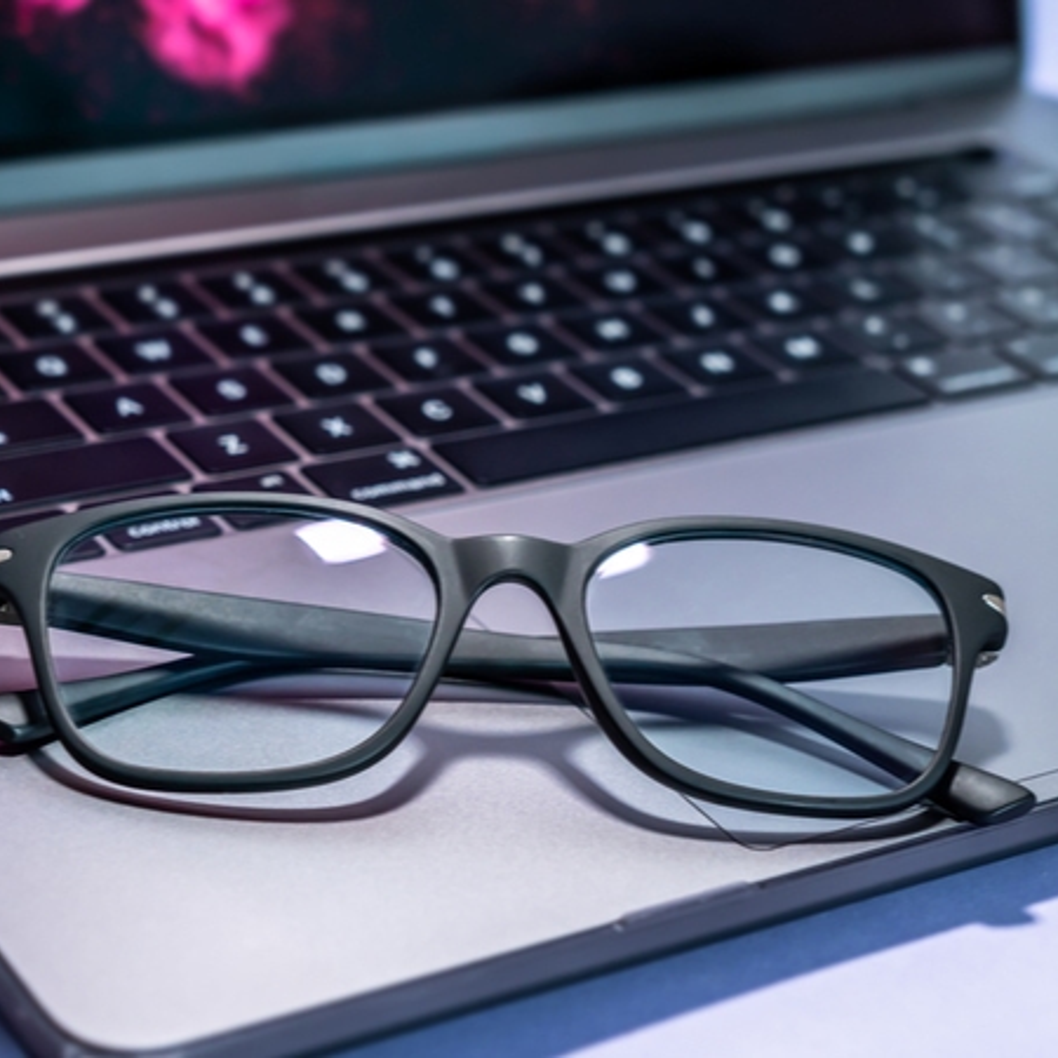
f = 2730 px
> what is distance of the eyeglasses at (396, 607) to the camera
about 39.1 centimetres
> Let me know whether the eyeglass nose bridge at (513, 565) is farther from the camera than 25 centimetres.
yes
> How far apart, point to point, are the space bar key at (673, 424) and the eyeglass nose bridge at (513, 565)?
about 9.5 centimetres
